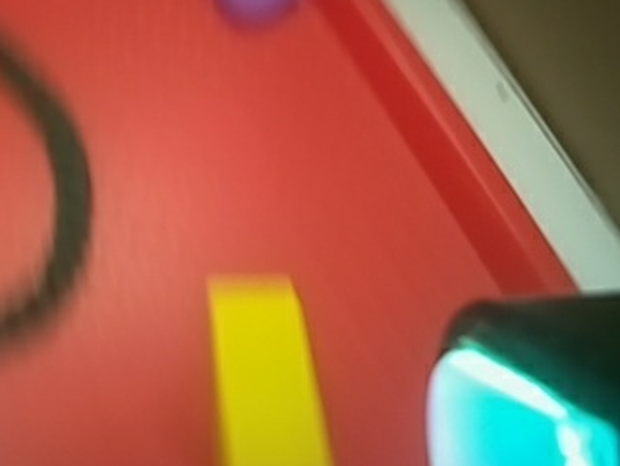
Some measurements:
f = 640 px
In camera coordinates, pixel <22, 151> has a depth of 0.211 m.
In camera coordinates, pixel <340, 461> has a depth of 0.221 m.
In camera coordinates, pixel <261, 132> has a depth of 0.235 m.
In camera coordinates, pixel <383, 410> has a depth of 0.228 m.
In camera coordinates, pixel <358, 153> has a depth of 0.243 m.
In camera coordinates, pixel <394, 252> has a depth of 0.240 m.
